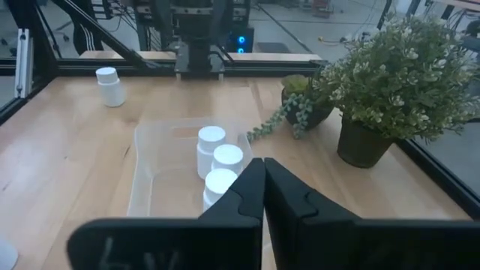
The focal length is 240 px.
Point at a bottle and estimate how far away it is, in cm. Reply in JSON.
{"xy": [112, 91], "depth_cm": 47.1}
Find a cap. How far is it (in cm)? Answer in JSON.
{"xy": [107, 77], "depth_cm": 45.6}
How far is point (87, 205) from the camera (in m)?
0.299
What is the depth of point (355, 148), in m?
0.375
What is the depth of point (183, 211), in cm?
30.1
